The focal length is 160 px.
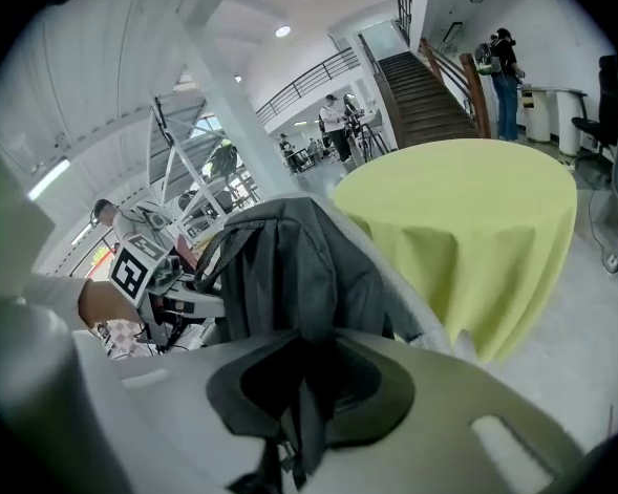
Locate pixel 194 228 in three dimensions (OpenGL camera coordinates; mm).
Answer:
(-1977, 326, -2411)

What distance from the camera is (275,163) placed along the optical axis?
4.614 feet

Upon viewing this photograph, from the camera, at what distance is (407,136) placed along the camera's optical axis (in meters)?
2.188

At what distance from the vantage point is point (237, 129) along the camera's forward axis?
1.128m

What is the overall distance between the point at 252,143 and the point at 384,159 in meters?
1.193

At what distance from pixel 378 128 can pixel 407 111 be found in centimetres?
107.4

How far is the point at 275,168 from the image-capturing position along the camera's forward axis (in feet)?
4.608

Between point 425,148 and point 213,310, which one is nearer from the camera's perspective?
point 213,310

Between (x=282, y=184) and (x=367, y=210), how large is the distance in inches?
53.31

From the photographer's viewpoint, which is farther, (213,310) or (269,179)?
(269,179)

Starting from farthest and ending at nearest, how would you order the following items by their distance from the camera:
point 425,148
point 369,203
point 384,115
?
1. point 384,115
2. point 425,148
3. point 369,203

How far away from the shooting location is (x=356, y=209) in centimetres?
31.6

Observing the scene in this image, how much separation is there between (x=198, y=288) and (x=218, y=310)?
5.5 cm

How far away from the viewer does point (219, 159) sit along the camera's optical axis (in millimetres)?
1231

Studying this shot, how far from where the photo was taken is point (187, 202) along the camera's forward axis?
6.532 ft

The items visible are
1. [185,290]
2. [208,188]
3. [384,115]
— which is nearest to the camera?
[185,290]

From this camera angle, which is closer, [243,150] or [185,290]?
[185,290]

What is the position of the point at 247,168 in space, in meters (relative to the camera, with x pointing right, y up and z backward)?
(-0.594, 0.750, -1.377)

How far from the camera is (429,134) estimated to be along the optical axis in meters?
1.947

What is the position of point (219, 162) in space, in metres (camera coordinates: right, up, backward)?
(-0.806, 0.762, -1.228)

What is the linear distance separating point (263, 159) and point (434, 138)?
8.964 feet

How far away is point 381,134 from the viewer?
2423mm

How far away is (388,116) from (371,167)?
2.556m
